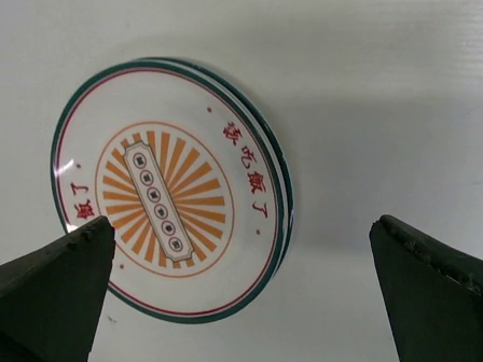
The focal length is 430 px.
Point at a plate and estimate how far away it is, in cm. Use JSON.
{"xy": [159, 153], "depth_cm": 27.9}
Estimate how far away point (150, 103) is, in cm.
26.9
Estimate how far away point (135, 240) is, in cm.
30.7
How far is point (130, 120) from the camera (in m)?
0.280
